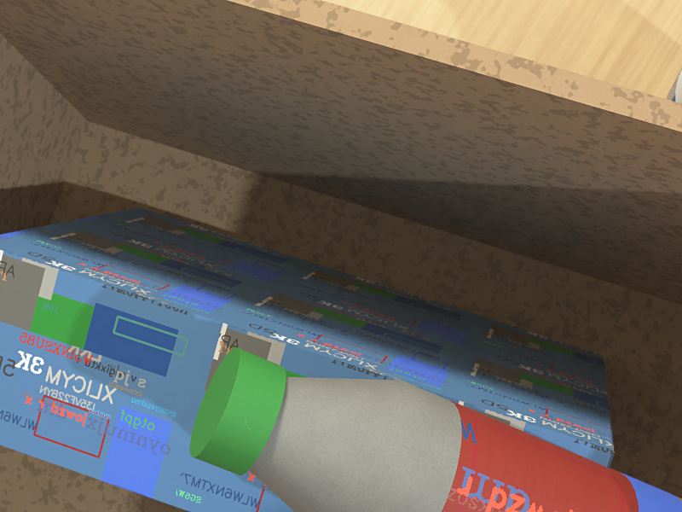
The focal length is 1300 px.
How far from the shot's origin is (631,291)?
527mm

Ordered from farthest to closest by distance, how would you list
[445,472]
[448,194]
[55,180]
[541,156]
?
[55,180] > [448,194] > [541,156] > [445,472]

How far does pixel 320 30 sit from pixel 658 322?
248 millimetres

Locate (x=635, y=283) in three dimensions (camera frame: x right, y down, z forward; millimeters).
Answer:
(116, 11, 514)

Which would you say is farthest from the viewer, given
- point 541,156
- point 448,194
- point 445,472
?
point 448,194

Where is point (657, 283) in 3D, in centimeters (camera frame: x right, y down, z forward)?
(12.2, 1.1, 50.0)

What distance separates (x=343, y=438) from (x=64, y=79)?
230 mm

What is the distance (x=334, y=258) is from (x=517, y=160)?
161mm

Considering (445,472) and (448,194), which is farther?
(448,194)

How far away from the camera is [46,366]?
388 mm

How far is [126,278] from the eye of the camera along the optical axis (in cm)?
39.7

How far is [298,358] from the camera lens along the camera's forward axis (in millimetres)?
373

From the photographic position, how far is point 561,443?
1.188 ft

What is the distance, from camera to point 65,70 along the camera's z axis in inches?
18.82

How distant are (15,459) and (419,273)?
7.22 inches

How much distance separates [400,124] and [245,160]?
145mm

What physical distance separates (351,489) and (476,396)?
0.07m

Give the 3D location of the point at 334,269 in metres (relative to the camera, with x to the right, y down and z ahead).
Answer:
(-0.003, 0.005, 0.540)

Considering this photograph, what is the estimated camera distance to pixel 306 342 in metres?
0.38

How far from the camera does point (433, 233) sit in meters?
0.54

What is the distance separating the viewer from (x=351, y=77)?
365 millimetres

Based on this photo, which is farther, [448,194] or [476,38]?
[476,38]
